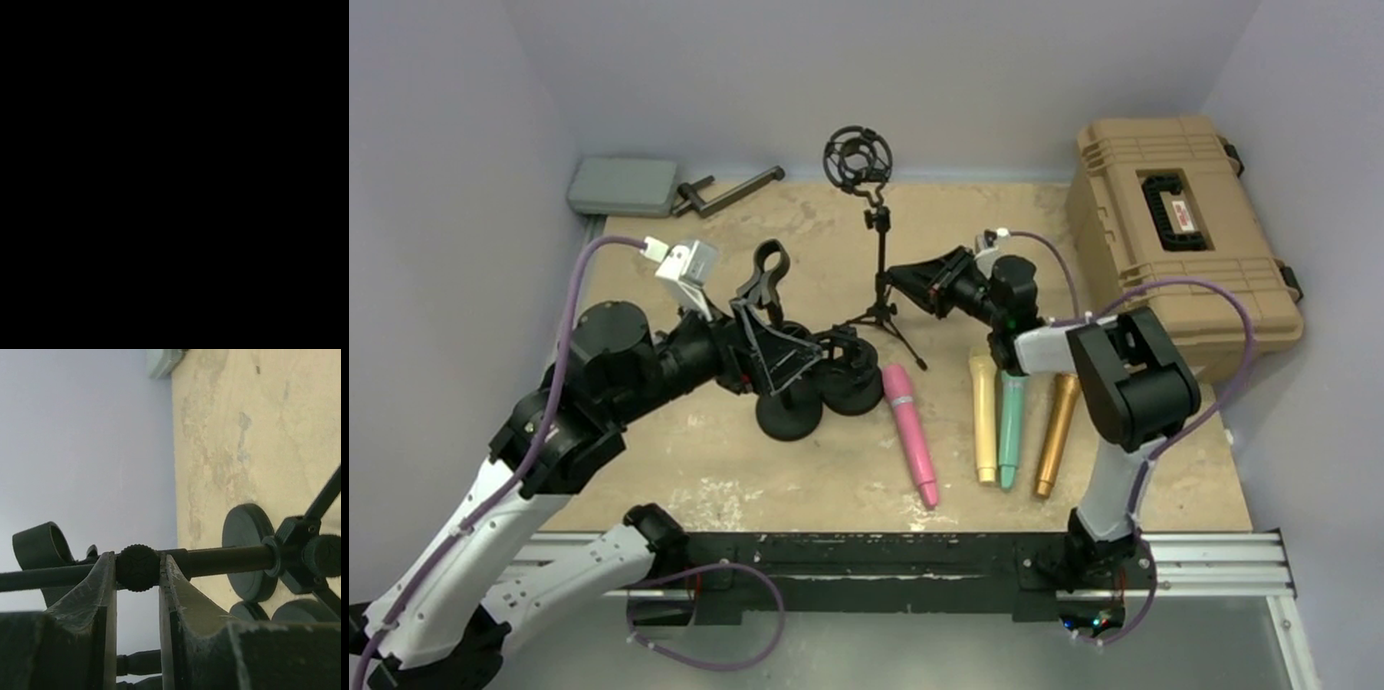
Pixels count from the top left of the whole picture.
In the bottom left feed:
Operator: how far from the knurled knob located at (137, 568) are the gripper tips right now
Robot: ~1.5 centimetres
